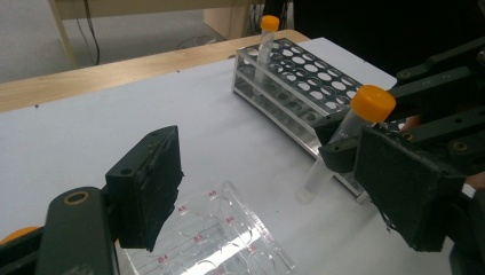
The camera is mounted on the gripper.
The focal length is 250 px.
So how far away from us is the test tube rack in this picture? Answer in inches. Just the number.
11.6
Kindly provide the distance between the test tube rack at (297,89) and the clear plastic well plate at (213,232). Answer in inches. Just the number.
7.7
